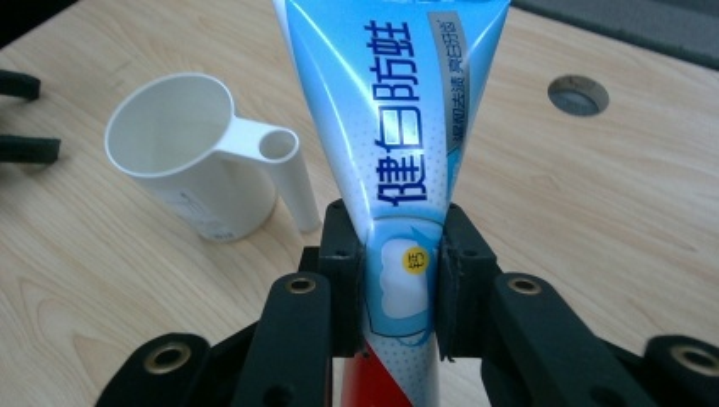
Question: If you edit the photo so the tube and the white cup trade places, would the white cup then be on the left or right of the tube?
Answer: right

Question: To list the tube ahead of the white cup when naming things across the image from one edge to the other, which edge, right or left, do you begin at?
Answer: right

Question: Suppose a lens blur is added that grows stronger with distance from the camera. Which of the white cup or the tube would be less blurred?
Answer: the tube

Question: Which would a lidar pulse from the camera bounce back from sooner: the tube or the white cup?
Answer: the tube

